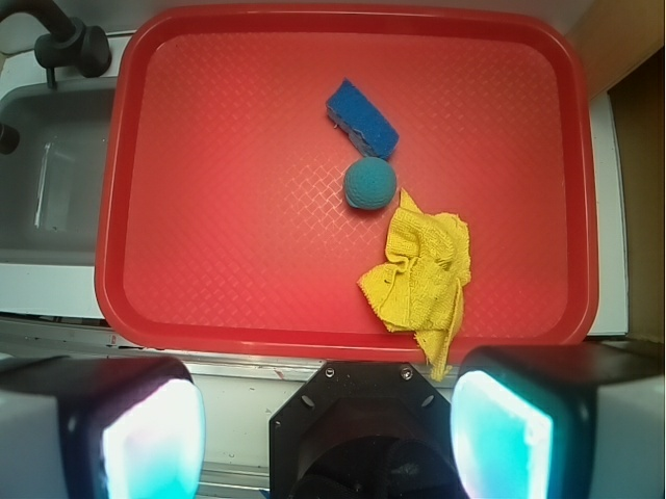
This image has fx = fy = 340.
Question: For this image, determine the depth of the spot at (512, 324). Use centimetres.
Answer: approx. 26.9 cm

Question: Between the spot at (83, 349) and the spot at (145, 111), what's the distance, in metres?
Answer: approx. 0.219 m

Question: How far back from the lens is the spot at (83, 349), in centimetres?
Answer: approx. 28.9 cm

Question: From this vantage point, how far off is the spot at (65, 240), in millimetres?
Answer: approx. 304 mm

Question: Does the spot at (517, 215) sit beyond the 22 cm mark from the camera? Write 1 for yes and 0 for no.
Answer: 1

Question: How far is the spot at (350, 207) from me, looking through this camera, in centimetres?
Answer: approx. 28.4 cm

